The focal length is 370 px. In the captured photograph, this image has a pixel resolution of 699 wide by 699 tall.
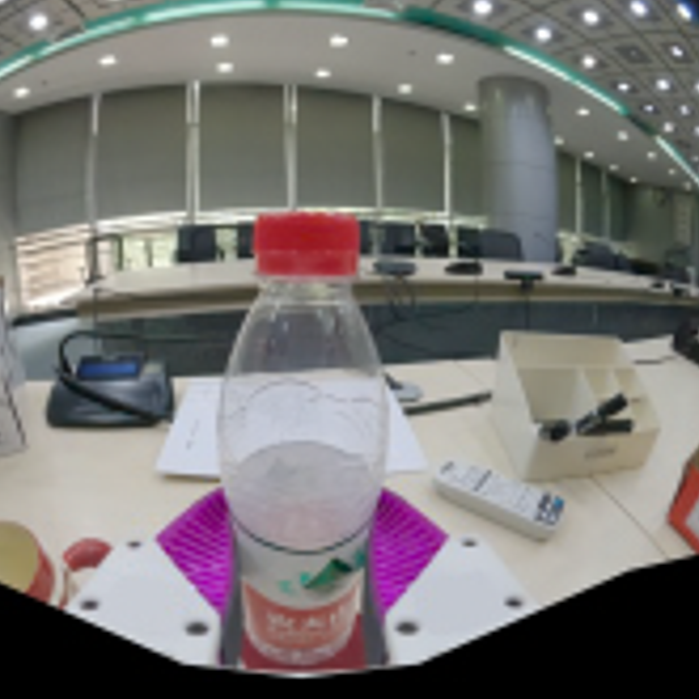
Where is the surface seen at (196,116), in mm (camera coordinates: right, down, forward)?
(-1889, -3048, 3808)

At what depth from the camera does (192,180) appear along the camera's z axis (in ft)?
13.47

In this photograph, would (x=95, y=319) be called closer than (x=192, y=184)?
Yes

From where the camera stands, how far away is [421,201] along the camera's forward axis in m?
5.52

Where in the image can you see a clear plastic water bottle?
(307, 421)

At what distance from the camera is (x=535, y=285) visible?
6.005 feet

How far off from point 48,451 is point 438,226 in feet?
19.51

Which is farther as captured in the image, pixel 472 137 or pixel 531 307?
pixel 472 137

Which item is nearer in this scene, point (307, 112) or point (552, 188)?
point (552, 188)

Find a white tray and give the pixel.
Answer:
[599, 396]

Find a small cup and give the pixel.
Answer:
(6, 552)

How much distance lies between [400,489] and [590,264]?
12.826 ft

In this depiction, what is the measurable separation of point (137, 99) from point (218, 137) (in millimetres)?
1294

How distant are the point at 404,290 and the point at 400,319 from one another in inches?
6.61

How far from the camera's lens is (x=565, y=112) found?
12.417 ft

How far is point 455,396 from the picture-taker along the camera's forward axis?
554mm

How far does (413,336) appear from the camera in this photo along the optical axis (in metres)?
1.83

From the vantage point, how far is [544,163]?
344.4 cm

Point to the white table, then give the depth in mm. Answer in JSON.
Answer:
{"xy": [463, 429], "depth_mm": 463}

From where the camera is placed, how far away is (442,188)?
5.57m

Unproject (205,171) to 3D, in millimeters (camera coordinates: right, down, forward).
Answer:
(-1811, -2321, 4142)
